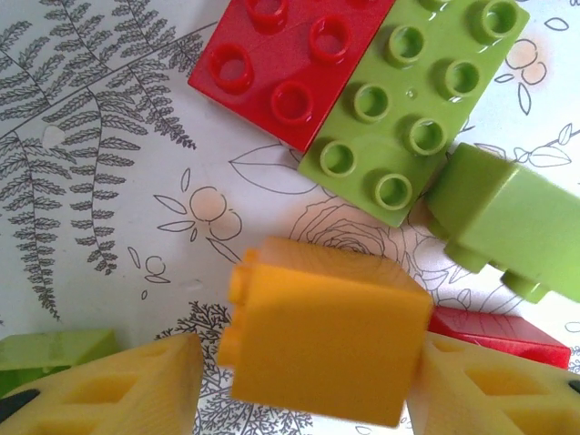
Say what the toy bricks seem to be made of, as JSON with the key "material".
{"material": "plastic"}
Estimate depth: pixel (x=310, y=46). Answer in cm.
7.7 cm.
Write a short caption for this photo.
Toy bricks on a botanical print
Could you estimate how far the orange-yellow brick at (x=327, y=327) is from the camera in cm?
7.3 cm.
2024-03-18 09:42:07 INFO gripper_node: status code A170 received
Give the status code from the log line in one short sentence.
The status code is A170.
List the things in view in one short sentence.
There are red, green and orange toy bricks, yellow gripper fingers, and a white surface printed with plants.
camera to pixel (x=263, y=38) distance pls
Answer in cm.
8.0 cm.
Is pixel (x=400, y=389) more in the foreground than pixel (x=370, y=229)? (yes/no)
Yes.
